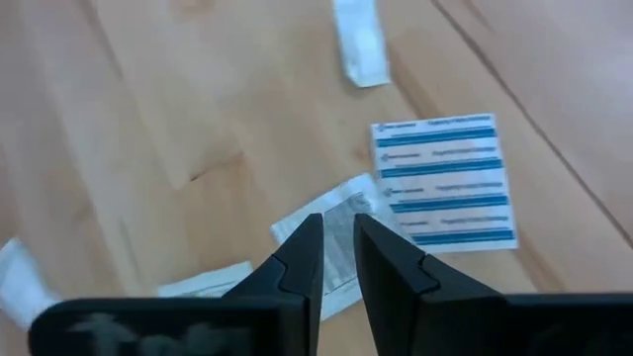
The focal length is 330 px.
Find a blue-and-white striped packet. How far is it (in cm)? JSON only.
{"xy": [438, 158], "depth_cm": 15.7}
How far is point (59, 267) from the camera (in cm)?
17.5
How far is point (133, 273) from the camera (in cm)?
16.8
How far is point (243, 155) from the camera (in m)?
0.172
